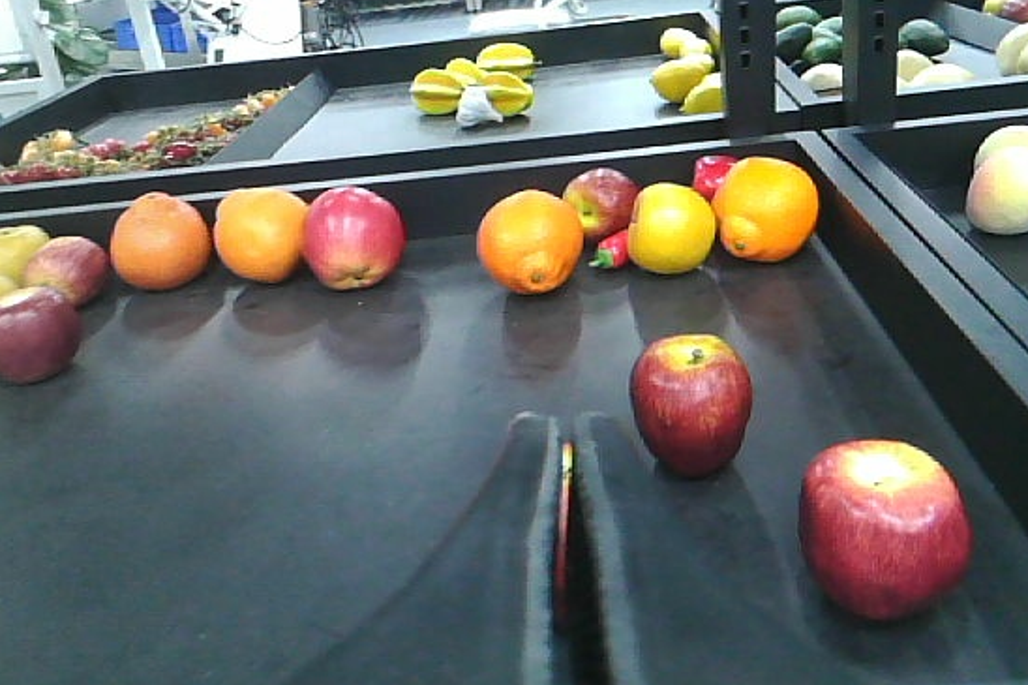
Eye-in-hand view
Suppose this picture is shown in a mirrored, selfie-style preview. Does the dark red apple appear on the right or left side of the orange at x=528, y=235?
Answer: right
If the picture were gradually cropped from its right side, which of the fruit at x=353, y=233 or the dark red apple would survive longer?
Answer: the dark red apple
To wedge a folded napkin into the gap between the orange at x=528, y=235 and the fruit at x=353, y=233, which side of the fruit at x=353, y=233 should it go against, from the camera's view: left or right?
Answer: right
